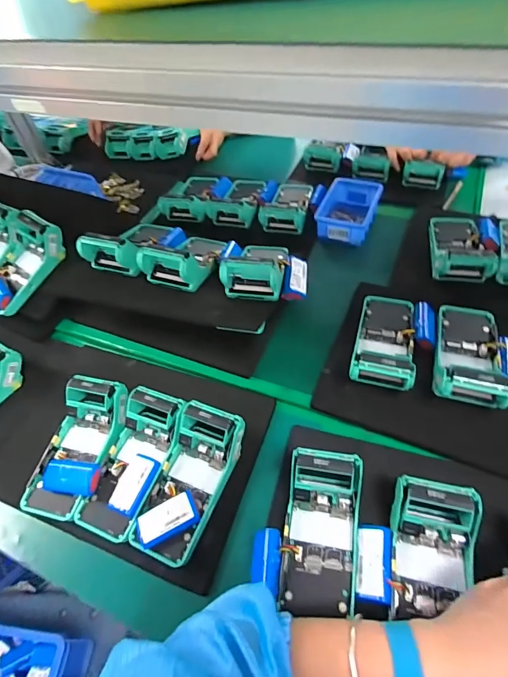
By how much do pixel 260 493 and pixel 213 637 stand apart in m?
0.190

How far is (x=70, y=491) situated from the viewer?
461 millimetres

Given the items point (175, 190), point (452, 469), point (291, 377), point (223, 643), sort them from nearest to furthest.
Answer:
point (223, 643) < point (452, 469) < point (291, 377) < point (175, 190)

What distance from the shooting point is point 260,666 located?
272 millimetres

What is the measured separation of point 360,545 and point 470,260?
43.1cm

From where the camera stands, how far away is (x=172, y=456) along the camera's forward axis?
18.74 inches

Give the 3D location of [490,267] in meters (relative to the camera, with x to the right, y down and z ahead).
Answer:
(0.355, -0.107, 0.559)

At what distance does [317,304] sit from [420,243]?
244mm

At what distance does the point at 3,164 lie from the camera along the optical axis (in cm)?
79.4

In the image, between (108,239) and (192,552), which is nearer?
(192,552)

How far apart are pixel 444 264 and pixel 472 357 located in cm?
15.4

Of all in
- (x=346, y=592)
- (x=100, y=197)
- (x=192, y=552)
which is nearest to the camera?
(x=346, y=592)

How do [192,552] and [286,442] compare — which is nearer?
[192,552]

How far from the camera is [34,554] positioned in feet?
1.513

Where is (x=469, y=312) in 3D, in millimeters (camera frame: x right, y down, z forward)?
(322, -39, 558)

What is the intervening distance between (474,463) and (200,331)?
43.8cm

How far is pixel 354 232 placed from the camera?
694mm

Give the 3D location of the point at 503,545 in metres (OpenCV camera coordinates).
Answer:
(0.258, 0.214, 0.390)

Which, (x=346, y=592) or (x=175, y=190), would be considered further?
(x=175, y=190)

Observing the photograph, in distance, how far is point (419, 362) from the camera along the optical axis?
0.516m

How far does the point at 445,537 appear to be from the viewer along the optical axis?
381 millimetres

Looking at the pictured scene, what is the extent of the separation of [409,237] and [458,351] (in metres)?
0.289

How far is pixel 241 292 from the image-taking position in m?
0.535
